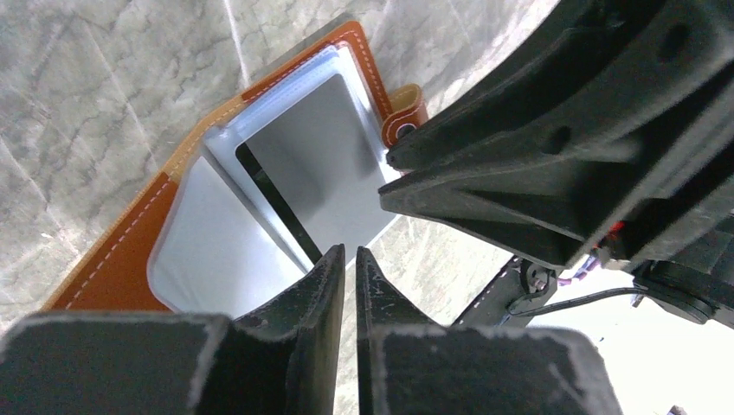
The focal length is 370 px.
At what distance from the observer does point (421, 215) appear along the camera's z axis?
0.527ft

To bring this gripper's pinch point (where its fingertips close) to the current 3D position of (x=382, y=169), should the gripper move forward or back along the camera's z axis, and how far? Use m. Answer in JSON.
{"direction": "forward", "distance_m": 0.035}

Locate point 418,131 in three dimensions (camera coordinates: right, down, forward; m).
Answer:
(0.023, -0.034, 0.162)

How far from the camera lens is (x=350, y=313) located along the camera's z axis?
0.234 m

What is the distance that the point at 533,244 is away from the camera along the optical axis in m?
0.149

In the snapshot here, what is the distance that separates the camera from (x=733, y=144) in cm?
9.3

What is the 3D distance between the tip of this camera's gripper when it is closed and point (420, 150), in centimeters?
5.7

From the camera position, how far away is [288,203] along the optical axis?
16.1 centimetres

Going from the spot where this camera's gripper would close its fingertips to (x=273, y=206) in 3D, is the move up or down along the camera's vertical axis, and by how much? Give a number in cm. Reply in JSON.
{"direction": "up", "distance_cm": 1.9}

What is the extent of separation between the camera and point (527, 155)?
0.360 feet

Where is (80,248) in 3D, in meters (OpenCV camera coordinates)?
(-0.101, 0.014, 0.131)

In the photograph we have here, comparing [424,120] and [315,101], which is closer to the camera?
[315,101]

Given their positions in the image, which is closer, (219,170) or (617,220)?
(617,220)

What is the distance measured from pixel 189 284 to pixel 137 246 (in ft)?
0.084

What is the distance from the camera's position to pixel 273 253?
16.9 cm

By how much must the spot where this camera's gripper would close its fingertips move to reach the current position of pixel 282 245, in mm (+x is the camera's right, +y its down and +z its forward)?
(-32, -1, 21)

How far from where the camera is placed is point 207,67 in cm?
13.1

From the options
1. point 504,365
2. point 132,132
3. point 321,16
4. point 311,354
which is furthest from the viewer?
point 321,16

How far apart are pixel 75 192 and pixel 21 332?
0.112 meters

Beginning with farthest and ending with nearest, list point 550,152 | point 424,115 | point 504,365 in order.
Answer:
point 424,115 → point 550,152 → point 504,365

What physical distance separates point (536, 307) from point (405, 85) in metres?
0.322

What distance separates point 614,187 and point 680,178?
0.055ft

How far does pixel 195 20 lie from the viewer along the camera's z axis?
12.4cm

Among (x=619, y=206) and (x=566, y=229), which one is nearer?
(x=619, y=206)

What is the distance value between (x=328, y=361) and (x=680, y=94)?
0.318ft

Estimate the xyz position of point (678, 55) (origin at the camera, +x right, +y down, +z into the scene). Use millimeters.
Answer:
(64, -32, 76)
